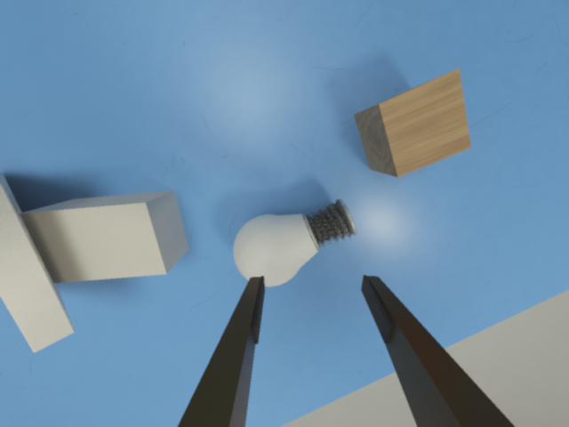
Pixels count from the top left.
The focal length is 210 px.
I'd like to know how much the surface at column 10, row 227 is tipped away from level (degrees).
51°

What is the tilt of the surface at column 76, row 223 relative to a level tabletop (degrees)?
0°

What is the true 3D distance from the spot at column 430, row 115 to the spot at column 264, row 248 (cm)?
10.6 cm

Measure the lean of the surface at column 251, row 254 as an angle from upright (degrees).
60°

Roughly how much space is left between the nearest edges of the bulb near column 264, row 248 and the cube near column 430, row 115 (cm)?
2.9 cm

